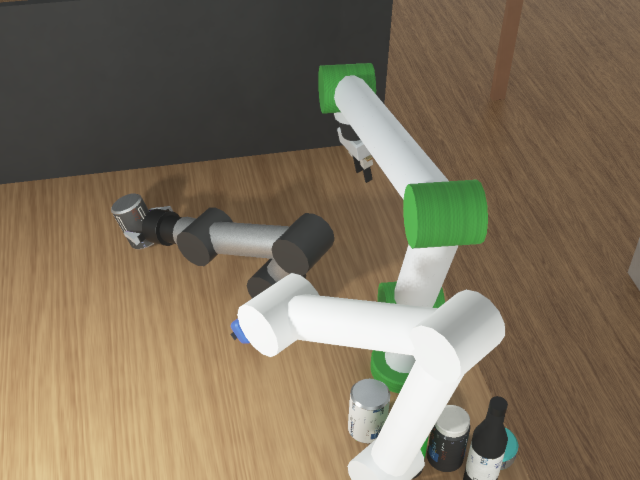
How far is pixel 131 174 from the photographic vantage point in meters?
2.327

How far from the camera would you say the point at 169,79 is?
2193mm

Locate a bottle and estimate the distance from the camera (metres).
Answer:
(488, 444), 1.559 metres

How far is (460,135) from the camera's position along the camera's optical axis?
4.051 m

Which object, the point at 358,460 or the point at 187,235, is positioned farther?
the point at 187,235

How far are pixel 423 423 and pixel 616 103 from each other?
129.23 inches

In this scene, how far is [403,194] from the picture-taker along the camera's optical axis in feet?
4.962

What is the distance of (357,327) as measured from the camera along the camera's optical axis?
127.8 centimetres

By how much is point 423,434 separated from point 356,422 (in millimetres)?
316

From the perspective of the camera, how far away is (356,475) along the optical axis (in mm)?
1546

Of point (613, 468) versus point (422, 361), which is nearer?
point (422, 361)

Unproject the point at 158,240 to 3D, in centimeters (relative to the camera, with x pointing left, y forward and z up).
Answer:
(35.0, 198.2, -0.1)

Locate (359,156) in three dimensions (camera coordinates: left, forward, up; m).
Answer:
(-0.089, 2.065, 0.189)

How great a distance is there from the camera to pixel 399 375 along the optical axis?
5.952 feet

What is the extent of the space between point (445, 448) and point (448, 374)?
1.543 ft

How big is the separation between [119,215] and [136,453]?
0.561 m

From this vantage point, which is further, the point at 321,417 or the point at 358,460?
the point at 321,417

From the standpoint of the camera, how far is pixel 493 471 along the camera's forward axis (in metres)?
1.606
